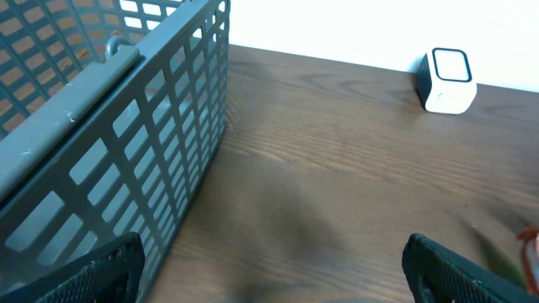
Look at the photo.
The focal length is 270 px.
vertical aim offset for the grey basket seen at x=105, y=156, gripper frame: 0.2 centimetres up
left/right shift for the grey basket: 9.4 centimetres left
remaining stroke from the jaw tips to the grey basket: 6.7 centimetres
